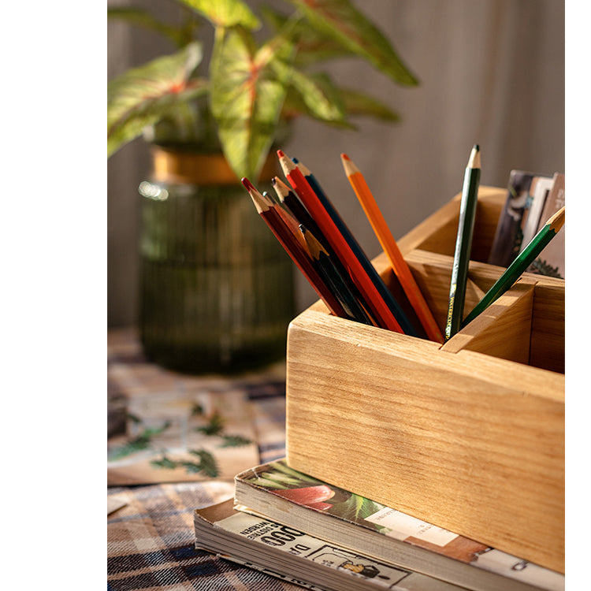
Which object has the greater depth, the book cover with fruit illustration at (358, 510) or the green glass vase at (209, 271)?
the green glass vase

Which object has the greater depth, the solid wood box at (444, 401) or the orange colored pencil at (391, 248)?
the orange colored pencil

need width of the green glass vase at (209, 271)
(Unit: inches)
4.5in

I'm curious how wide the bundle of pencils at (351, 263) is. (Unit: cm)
12.5cm

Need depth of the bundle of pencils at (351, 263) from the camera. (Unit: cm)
49.2cm

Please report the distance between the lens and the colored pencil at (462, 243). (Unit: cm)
51.8cm

